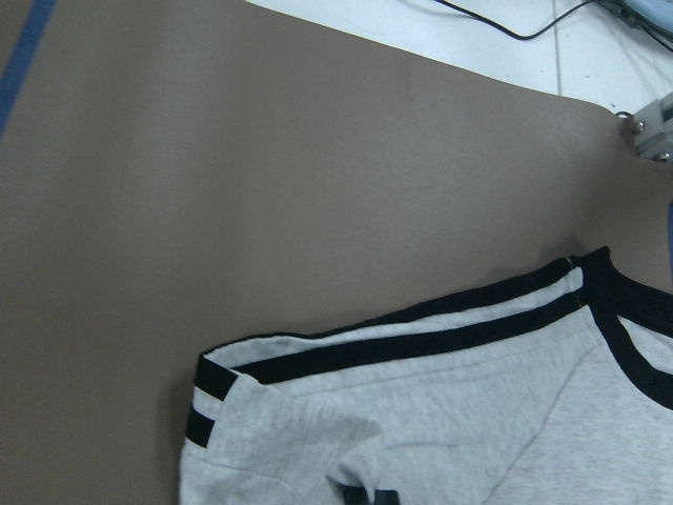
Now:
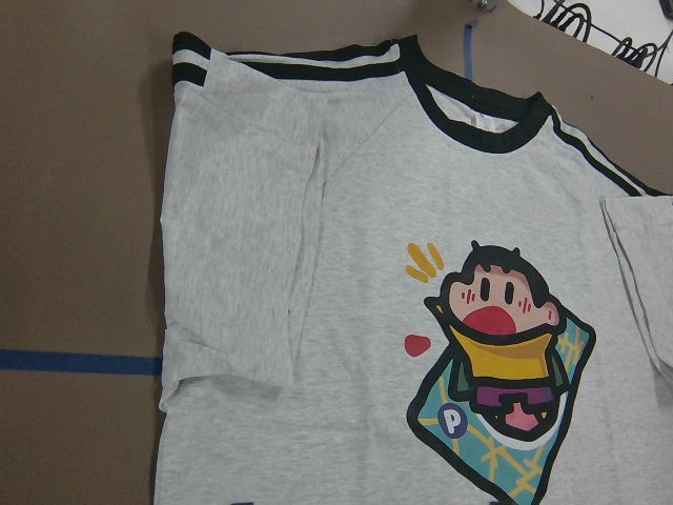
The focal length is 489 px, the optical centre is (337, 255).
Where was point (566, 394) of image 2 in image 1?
out of view
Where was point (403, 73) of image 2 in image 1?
[586, 308]
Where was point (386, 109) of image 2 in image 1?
[561, 375]
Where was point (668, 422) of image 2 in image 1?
out of view
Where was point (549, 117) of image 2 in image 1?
out of view
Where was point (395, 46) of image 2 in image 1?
[577, 271]
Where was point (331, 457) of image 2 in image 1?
out of view
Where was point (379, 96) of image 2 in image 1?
[550, 354]
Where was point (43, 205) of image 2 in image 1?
out of view
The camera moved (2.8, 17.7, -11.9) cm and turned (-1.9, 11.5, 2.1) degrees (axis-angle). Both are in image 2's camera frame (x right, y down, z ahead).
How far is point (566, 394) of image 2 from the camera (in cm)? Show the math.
In image 1: out of view, so can't triangulate
Depth by eye ≈ 42.2 cm
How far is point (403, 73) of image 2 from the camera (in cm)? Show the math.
In image 1: (586, 308)
Lens distortion: small
Corrected for the turn = (586, 308) rotated by (1.9, -11.5, -2.1) degrees = (473, 282)
Parallax in y = 282 - 73 = 209 px
Pixels from centre = 282 - 255 = 27 px
Depth = (focal length * move down - pixels from centre * move ahead) / parallax = (489 * 17.7 - 27 * (-11.9)) / 209 = (8655.3 - (-321.3)) / 209 = 8976.6 / 209 = 43.0 cm
